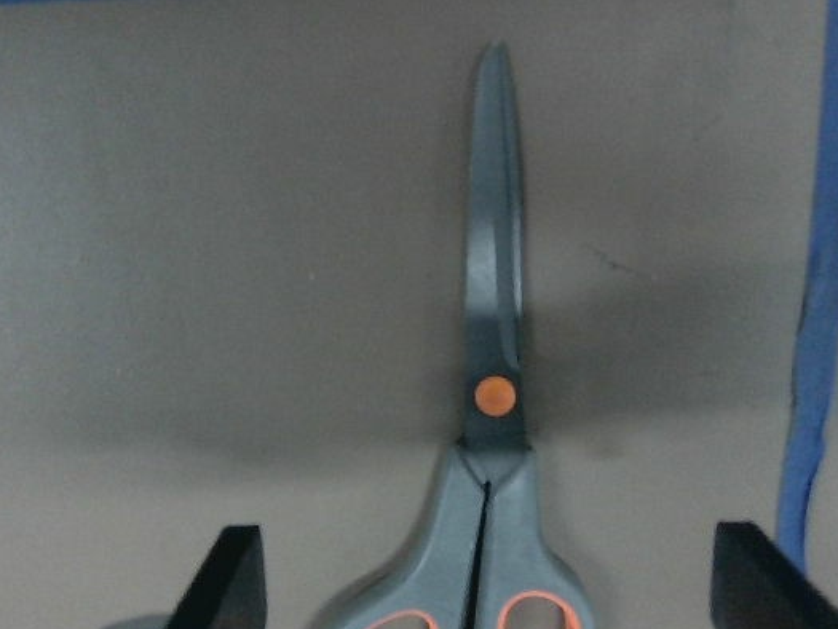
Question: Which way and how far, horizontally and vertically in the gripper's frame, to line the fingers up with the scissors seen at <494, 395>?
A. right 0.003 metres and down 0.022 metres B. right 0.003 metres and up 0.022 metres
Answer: B

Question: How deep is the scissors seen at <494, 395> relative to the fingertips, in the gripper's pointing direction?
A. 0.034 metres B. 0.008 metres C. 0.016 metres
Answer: A

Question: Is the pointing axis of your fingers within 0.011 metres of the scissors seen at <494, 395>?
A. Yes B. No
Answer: B

